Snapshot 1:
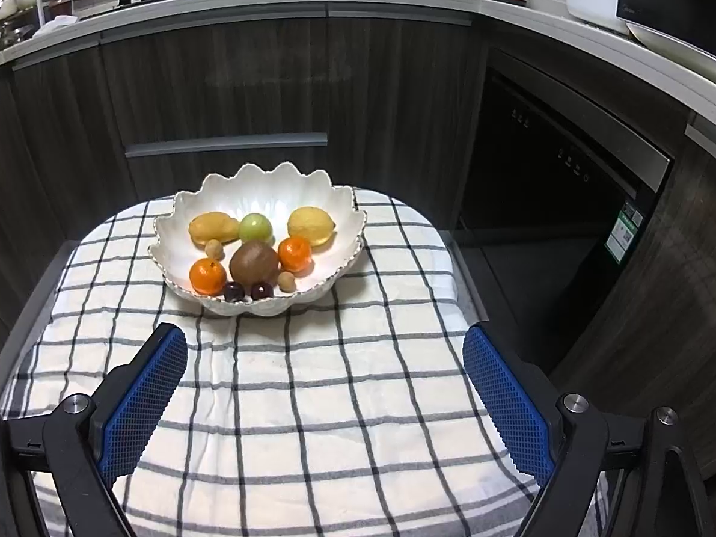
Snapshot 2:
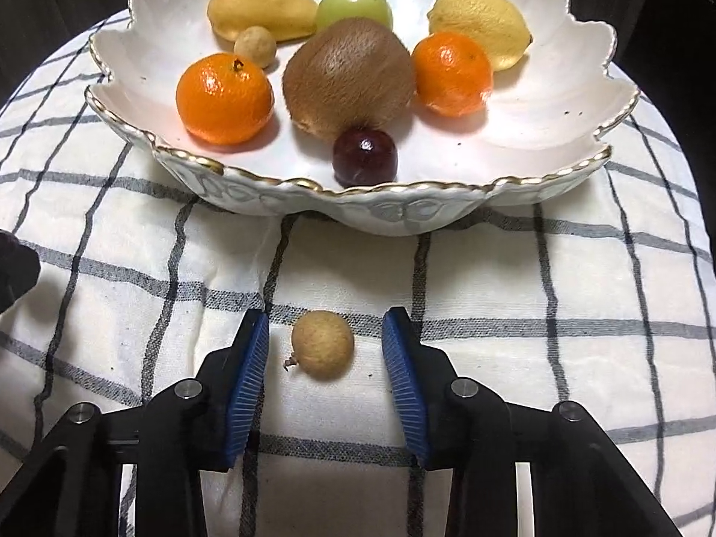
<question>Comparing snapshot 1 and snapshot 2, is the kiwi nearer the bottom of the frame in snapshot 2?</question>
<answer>no</answer>
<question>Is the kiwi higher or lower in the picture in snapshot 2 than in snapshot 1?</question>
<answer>higher</answer>
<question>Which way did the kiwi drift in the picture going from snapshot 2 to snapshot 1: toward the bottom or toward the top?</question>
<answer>toward the bottom</answer>
